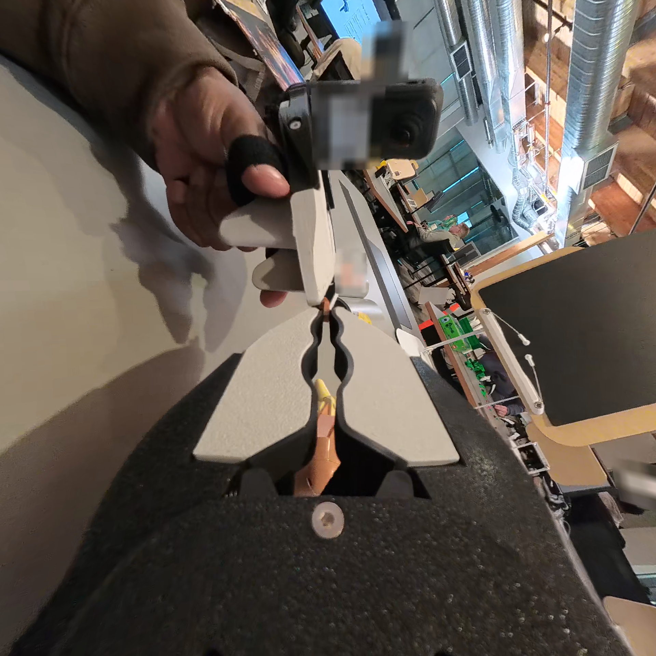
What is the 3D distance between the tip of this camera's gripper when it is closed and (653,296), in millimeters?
676

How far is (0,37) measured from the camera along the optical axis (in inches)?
6.68

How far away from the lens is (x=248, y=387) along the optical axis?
8.2cm

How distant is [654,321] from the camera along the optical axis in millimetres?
476

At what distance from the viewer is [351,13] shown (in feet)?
14.127

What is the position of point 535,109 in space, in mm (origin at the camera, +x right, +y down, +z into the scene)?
(3658, -3851, 4858)

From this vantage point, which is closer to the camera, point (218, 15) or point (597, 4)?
point (218, 15)

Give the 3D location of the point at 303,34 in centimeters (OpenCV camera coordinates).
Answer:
(-35.8, -423.8, 397.2)

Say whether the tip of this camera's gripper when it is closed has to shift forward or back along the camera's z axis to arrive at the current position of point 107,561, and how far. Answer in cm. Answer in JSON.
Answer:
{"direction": "back", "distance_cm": 9.7}

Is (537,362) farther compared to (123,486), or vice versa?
(537,362)

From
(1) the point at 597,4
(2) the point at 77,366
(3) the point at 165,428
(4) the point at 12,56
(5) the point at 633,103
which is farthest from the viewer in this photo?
(5) the point at 633,103

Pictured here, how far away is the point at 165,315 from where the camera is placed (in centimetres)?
18.8

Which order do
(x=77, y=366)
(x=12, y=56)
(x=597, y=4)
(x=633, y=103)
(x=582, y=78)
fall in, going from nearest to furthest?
(x=77, y=366), (x=12, y=56), (x=597, y=4), (x=582, y=78), (x=633, y=103)

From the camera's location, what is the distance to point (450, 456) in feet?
0.214

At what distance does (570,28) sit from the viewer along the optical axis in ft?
11.229

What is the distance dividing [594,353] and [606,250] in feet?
0.687

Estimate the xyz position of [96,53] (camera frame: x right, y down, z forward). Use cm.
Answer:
(-14.8, -17.6, 17.6)

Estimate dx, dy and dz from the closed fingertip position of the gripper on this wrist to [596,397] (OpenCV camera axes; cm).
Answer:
(45.5, 12.6, 32.1)

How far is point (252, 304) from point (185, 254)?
0.069 m

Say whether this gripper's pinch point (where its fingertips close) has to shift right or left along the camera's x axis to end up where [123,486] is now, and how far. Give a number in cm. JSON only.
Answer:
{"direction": "left", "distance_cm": 4.3}

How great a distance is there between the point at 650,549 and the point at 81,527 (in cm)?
812.8

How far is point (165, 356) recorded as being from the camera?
0.175 metres

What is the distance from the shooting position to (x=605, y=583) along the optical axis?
1.640m

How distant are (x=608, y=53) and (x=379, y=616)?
4.061 metres

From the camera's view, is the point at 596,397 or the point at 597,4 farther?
the point at 597,4

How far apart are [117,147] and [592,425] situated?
0.721 m

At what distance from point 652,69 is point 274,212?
180.50 inches
